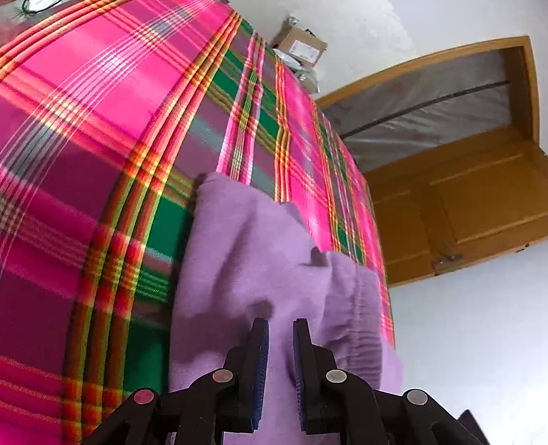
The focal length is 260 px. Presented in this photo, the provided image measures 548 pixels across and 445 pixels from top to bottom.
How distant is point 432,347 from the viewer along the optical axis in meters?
1.137

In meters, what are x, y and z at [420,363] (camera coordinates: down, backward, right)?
(0.774, -1.126, 0.833)

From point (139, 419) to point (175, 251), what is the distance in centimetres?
10.6

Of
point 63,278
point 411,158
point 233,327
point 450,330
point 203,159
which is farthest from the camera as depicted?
point 411,158

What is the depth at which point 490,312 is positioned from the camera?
3.359ft

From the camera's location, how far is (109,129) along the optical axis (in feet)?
0.426

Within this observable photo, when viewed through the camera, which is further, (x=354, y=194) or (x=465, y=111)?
(x=465, y=111)

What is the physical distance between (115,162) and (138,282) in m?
0.071

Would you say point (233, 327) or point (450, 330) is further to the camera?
point (450, 330)

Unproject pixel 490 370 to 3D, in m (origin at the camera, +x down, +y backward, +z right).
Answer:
(0.750, -0.836, 1.161)

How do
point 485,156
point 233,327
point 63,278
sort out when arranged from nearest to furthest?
point 63,278
point 233,327
point 485,156

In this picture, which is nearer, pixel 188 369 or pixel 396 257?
pixel 188 369

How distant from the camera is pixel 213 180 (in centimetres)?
17.3

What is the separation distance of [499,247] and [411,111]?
43.65 inches

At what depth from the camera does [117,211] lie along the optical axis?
122 mm

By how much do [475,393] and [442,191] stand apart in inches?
49.86

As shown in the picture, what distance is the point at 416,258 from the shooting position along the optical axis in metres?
1.290

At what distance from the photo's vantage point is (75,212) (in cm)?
10.0

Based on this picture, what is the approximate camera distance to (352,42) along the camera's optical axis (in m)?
1.046

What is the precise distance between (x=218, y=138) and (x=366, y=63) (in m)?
1.313

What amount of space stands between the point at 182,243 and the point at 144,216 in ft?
0.098

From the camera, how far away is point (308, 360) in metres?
0.083

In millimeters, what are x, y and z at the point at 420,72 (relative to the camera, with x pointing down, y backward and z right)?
(-1038, -1309, 943)
